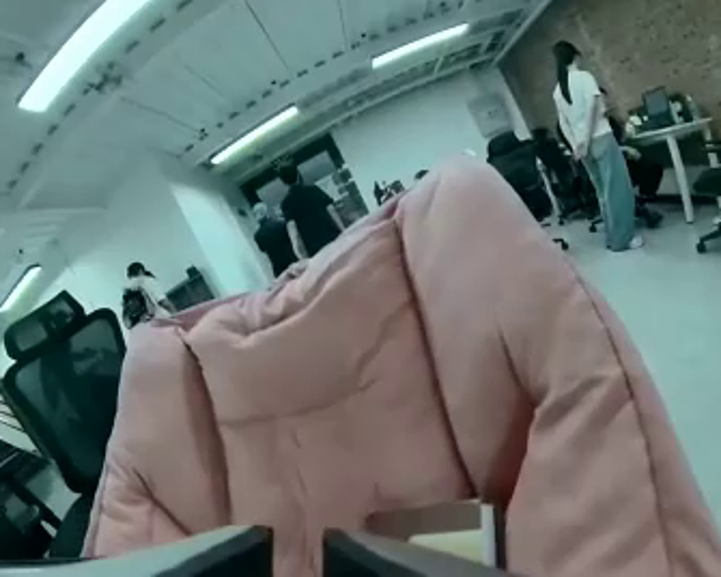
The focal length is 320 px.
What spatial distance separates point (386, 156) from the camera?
5.07 meters

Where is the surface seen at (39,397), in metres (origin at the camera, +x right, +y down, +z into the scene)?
(-1.178, 0.337, 0.797)

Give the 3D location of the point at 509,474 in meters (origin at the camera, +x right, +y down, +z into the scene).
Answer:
(0.149, 0.168, 0.270)

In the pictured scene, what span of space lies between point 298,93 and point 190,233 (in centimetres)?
221.6

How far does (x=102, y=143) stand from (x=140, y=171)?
66.5 cm

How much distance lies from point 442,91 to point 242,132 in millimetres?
3147

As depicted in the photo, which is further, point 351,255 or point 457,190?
point 351,255

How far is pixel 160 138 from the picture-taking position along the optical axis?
3.33 meters

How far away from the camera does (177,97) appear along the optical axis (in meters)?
2.89

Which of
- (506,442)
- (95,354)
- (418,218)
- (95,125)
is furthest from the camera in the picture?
(95,125)

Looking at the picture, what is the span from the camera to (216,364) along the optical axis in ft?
1.48

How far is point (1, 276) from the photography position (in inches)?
107.67

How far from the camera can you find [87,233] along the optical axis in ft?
10.84

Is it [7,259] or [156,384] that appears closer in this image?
[156,384]

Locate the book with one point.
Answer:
[437, 524]

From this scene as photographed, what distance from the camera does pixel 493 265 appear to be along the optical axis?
311 millimetres

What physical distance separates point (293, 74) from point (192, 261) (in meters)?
2.60

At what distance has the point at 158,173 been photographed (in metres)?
3.31
